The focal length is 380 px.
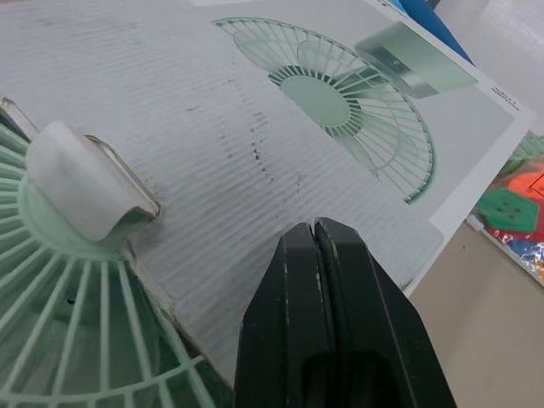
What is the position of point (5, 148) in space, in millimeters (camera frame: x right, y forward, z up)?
(-70, 100, 15)

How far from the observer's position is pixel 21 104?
0.105 m

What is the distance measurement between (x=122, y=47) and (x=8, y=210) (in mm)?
67

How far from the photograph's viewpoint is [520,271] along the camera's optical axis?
26.0 centimetres

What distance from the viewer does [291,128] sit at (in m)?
0.132

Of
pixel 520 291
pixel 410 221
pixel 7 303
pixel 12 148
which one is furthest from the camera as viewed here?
pixel 520 291

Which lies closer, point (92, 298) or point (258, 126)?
point (92, 298)

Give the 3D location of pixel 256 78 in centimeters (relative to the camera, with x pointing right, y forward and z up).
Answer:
(-0.6, 14.1, 4.8)

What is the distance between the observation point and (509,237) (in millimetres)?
272

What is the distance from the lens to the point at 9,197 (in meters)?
0.095

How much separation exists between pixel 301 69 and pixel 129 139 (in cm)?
8.4

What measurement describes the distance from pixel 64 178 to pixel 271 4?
0.143 m

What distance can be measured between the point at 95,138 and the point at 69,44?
0.042 m

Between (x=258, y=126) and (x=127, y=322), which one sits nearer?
(x=127, y=322)

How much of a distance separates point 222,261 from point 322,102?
8.5cm

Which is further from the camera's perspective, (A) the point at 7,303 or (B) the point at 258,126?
(B) the point at 258,126

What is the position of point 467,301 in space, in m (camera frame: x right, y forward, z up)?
(0.120, 0.226, -0.059)

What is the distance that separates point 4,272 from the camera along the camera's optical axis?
87 millimetres

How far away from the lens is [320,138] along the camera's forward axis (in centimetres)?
13.4

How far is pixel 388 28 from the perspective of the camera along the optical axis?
21.0cm

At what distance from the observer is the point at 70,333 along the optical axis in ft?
0.262

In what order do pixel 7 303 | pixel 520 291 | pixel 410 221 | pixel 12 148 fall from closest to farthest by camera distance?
1. pixel 7 303
2. pixel 12 148
3. pixel 410 221
4. pixel 520 291

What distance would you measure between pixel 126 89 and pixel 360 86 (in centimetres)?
10.0
